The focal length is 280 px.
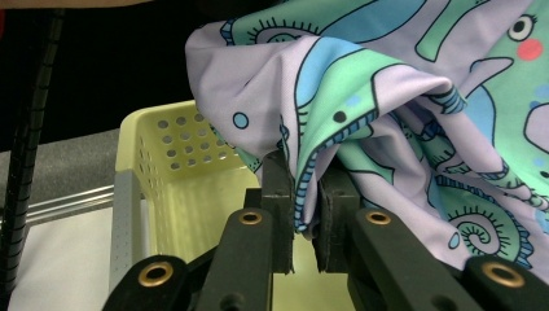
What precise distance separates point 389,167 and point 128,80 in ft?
4.014

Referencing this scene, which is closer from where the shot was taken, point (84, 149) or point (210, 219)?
point (210, 219)

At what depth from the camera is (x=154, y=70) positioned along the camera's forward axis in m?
1.102

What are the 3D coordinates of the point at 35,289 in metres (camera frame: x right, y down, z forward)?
(-0.172, 0.097, 0.202)

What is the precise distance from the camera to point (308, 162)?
7.5 cm

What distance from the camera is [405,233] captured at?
0.063m

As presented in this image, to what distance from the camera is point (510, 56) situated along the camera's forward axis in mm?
94

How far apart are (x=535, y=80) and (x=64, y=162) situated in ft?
4.834

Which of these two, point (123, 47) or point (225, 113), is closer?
point (225, 113)

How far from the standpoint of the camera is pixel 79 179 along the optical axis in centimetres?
113.0

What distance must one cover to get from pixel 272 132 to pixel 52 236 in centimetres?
24.0

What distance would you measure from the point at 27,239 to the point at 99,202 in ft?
3.128

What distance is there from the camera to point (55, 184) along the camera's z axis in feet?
3.624

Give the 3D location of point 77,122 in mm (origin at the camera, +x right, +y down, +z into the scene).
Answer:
(-824, -137, 1169)

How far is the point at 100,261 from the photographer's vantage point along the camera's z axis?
219mm

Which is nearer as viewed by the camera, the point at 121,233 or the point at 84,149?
the point at 121,233

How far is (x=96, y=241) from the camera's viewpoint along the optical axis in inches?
9.05
